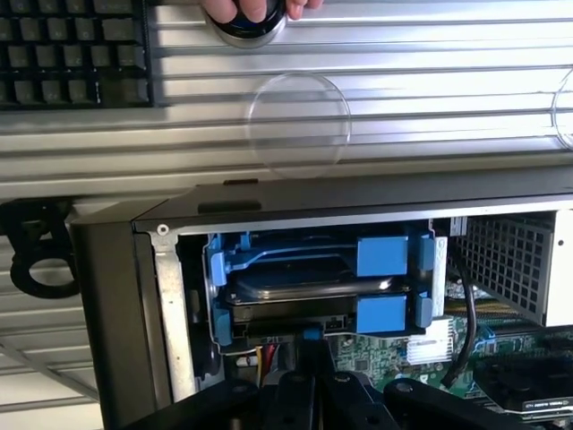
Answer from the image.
Operator: Please compare the black keyboard near (72, 50) and the disk near (308, 288) and say which is nearer to the camera.
Robot: The disk
Operator: Which is further into the scene, point (359, 293) or point (37, 360)?
Robot: Point (37, 360)
Operator: Of the two, point (109, 389) and point (58, 36), which is closest to the camera?
Robot: Point (109, 389)
Operator: What distance is point (530, 63) from the camera at (cm)?
Robot: 33.1 cm
Operator: is the camera less than 30 cm away from point (364, 201)
Robot: Yes
